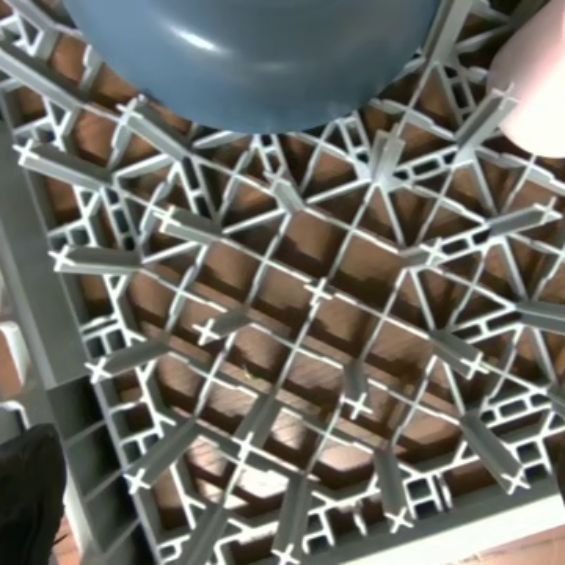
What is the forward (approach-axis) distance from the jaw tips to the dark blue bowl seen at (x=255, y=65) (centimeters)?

Looks like 17.1 centimeters.

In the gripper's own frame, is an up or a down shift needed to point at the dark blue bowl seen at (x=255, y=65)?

It's up.

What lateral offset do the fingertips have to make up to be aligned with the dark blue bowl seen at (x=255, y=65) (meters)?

Should be 0.028 meters left.

